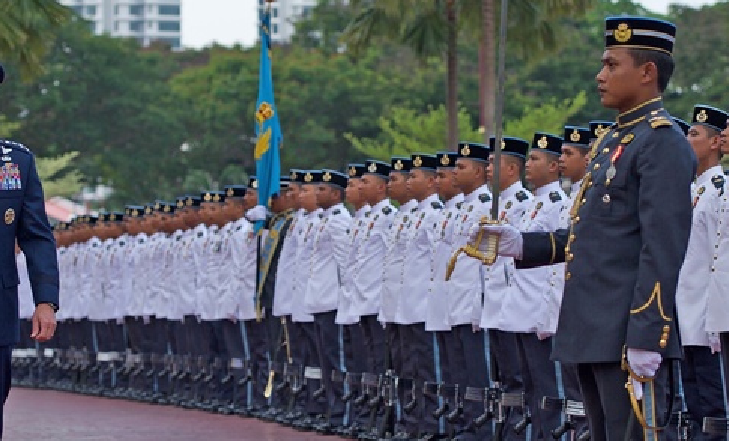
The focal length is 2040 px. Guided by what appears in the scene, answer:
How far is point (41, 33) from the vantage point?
101ft

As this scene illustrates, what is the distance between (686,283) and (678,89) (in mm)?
41381

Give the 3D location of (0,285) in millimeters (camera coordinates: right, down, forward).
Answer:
(-1677, 298, 9457)

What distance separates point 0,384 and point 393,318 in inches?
274

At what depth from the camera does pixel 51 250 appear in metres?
9.66

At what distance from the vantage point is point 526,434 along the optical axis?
1419cm

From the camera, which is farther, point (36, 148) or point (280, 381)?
point (36, 148)

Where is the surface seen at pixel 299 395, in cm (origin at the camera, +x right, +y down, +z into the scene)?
(-60, 163, 1915)

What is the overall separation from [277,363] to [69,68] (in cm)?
4895

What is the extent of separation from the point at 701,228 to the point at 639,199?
4.64m

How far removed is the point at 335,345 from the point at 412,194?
2.27 metres

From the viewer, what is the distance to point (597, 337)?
750 cm

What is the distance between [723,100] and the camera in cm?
4909

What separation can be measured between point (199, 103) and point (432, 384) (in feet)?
169

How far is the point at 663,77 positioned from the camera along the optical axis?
7711 mm

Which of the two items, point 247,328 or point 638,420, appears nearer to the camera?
point 638,420

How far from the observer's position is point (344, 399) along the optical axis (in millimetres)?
17706

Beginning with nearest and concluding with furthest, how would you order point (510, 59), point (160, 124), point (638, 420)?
point (638, 420) < point (510, 59) < point (160, 124)

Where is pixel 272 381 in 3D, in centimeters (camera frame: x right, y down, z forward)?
(-89, 156, 1986)

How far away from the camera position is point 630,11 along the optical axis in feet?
192

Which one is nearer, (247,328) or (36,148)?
(247,328)

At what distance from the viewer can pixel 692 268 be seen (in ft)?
38.9

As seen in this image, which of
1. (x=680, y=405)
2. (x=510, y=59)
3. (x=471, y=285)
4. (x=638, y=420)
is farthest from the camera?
(x=510, y=59)
